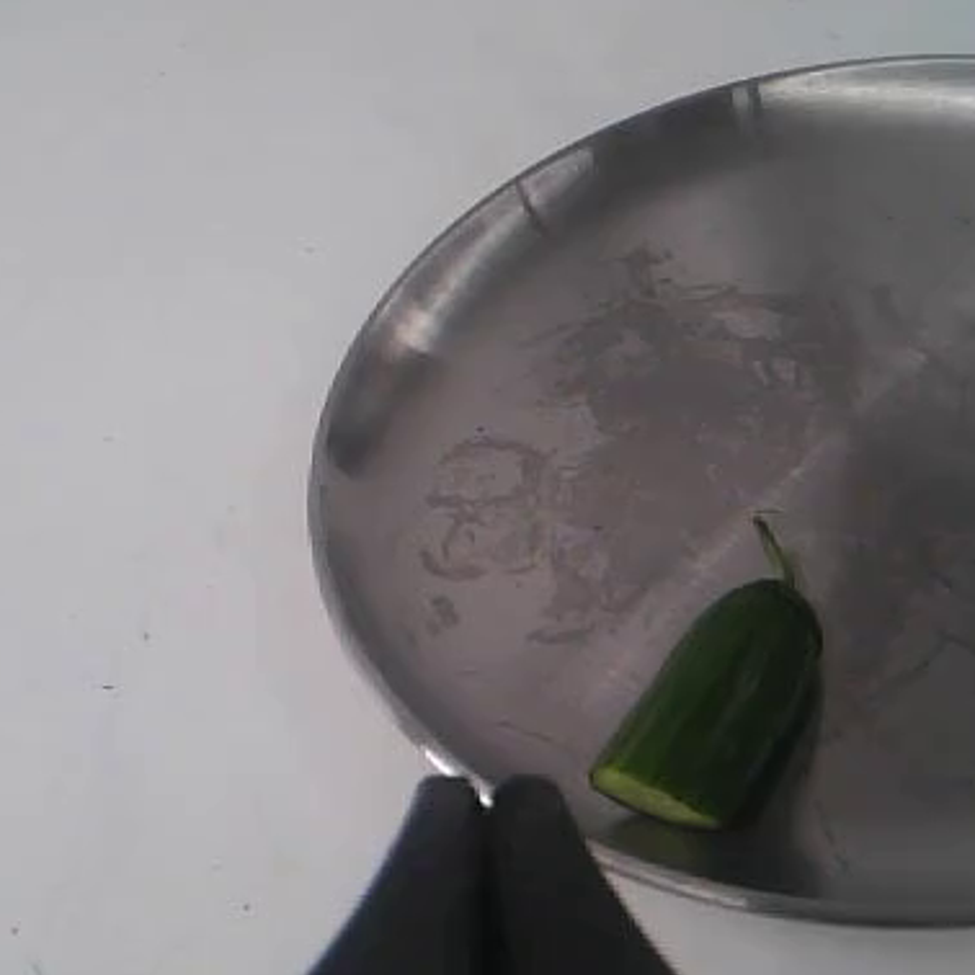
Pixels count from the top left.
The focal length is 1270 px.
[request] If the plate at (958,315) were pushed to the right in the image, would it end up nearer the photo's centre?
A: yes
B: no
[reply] B
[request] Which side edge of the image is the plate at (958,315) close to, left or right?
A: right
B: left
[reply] A
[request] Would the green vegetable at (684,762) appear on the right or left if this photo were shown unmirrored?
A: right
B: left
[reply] A
